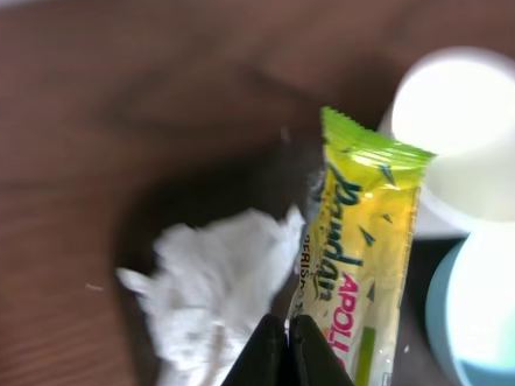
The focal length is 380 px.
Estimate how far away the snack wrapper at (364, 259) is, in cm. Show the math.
True size ≈ 2.9 cm
Edges: (302, 248), (405, 267)
Size in the image = sqrt((405 - 302)^2 + (267 - 248)^2) = 105 px
Distance = focal length * true size / size in the image = 380 * 2.9 / 105 = 10.5 cm
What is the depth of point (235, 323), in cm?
17.9
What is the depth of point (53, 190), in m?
0.22
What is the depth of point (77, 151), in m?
0.23
